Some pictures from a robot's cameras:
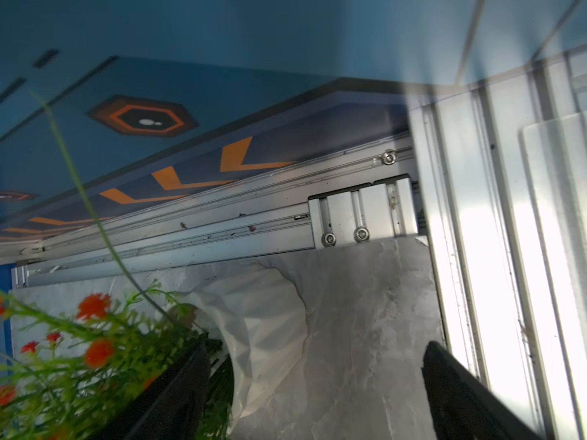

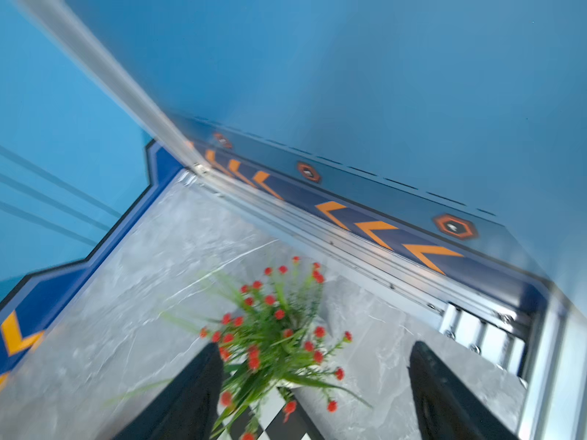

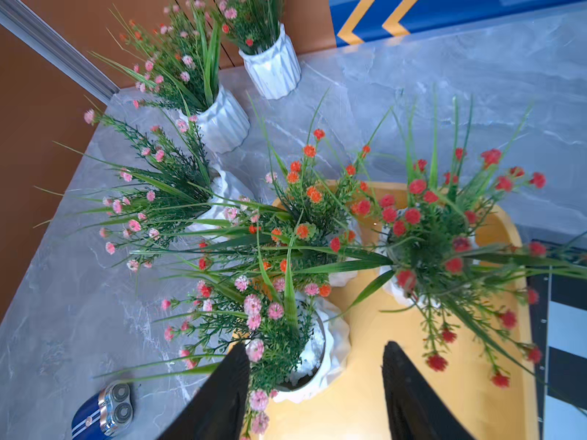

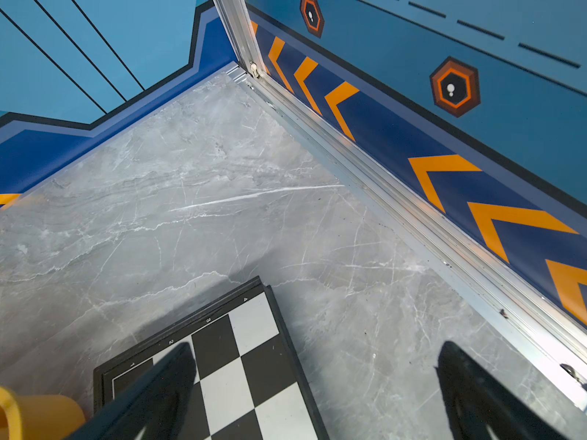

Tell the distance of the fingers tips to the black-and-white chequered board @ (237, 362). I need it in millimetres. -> 138
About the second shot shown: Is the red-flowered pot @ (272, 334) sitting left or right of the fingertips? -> left
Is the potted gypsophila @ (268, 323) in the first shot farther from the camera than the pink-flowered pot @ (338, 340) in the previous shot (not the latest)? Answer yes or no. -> No
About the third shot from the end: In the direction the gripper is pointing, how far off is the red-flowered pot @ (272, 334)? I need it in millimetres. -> 95
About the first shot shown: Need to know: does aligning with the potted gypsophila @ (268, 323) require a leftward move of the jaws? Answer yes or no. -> Yes
